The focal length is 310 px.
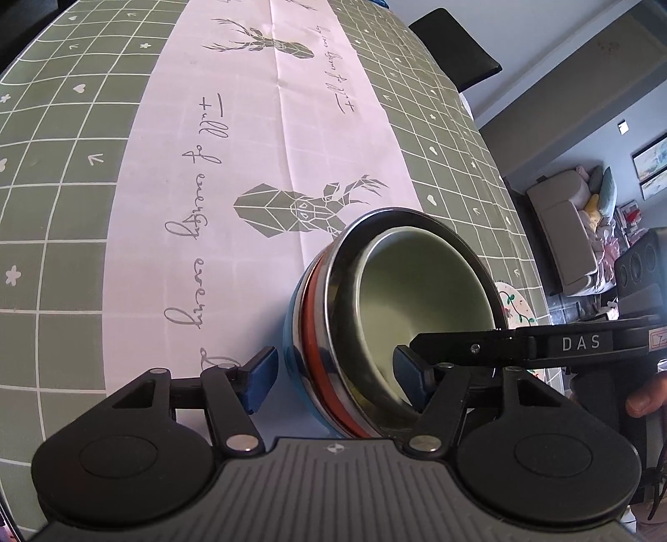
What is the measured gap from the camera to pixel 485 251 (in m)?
0.370

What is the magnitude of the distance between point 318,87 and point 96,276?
0.322 m

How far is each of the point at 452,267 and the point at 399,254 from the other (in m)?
0.034

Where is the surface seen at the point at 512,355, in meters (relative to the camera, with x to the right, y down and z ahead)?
(0.089, 0.038, 0.134)

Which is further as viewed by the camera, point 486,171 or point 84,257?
point 486,171

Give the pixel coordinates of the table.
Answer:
(63,209)

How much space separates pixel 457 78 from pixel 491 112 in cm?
99.9

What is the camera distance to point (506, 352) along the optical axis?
0.137 metres

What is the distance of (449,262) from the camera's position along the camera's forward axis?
0.168 meters

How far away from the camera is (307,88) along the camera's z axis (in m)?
0.321

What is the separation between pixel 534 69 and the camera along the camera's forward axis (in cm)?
102.6

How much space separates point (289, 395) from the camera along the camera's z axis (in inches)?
7.45

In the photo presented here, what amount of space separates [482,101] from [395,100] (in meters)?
1.280

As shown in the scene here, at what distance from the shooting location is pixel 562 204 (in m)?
2.010

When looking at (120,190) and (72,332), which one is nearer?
(72,332)

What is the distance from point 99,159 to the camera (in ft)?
0.572

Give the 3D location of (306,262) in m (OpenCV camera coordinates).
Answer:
(-0.021, -0.012, 0.232)
